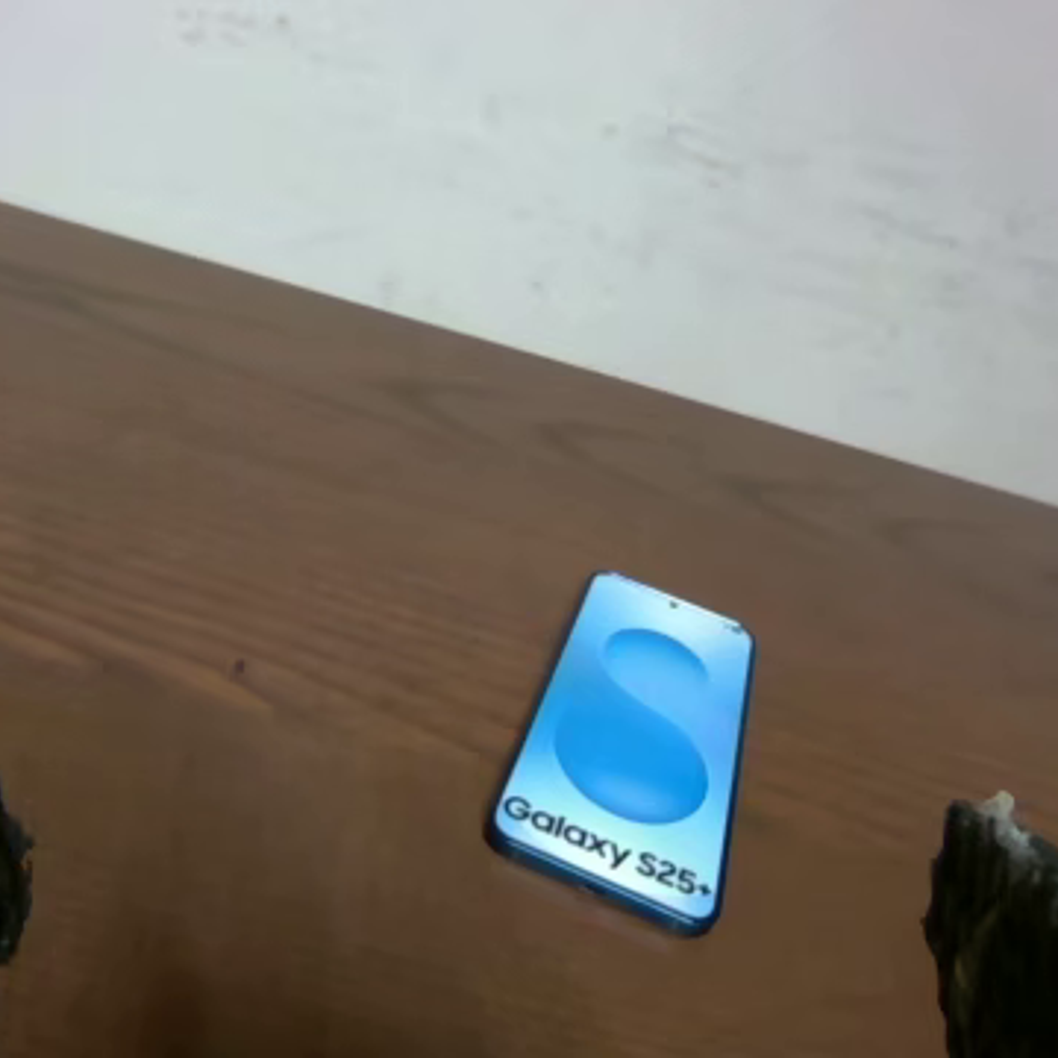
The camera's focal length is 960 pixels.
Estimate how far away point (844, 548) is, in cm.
51.2
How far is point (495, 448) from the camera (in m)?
0.497
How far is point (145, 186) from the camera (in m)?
0.570
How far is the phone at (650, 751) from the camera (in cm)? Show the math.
Actual size ≈ 7.4 cm
Edge pixels: (539, 703), (736, 789)
Apparent size = √((736 − 539)² + (789 − 703)²) = 215 px
Depth = focal length × actual size / apparent size = 960 × 7.4 / 215 = 33.0 cm
